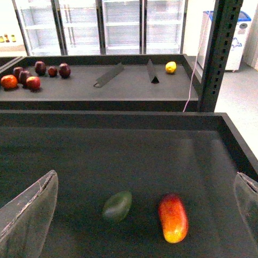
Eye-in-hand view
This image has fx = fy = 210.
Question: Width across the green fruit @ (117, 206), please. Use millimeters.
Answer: Approximately 59 millimeters.

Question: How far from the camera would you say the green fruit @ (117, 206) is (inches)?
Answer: Approximately 19.8 inches.

